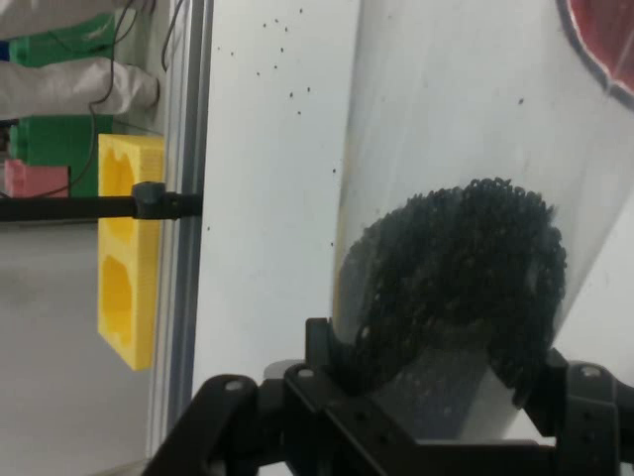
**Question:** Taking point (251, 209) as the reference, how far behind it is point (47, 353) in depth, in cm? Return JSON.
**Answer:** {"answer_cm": 68.9}

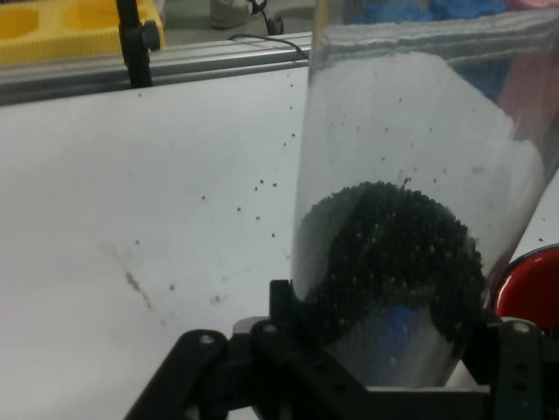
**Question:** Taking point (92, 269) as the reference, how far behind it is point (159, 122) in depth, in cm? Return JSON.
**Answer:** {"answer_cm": 14.6}

